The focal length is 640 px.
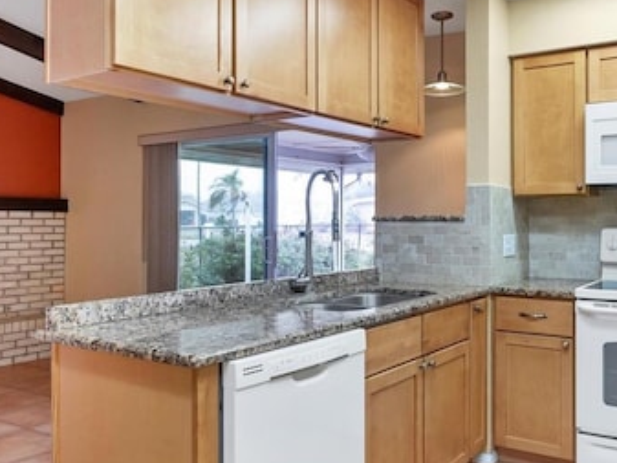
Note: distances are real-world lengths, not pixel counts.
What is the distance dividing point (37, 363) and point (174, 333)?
4485 millimetres

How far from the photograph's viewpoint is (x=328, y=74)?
272 cm

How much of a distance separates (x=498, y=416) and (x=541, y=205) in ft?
3.96

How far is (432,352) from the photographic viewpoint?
8.55ft

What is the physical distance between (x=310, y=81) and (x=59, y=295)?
470 cm

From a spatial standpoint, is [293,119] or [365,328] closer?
[365,328]

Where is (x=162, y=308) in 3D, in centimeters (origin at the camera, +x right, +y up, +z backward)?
(-51, -27, -231)

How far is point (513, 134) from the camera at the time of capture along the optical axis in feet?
11.1

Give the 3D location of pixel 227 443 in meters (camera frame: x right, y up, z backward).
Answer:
(-0.20, -0.55, -1.69)

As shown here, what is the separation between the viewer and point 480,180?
3205mm

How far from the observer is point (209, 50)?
2158 millimetres

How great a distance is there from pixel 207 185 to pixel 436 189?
8.46ft

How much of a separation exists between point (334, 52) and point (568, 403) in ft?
6.26

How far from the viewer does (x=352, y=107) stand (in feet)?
9.39

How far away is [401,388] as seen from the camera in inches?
94.8

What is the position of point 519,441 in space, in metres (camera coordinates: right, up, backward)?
(1.01, -1.01, -3.03)

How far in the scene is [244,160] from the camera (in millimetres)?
6016

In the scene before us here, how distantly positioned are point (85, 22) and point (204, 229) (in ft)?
13.9

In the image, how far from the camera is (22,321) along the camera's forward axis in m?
5.89

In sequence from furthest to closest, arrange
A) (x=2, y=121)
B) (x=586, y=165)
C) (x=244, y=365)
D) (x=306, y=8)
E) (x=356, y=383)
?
(x=2, y=121) > (x=586, y=165) > (x=306, y=8) > (x=356, y=383) > (x=244, y=365)

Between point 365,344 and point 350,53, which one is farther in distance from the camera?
point 350,53

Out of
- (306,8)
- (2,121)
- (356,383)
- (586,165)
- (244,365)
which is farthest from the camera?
(2,121)
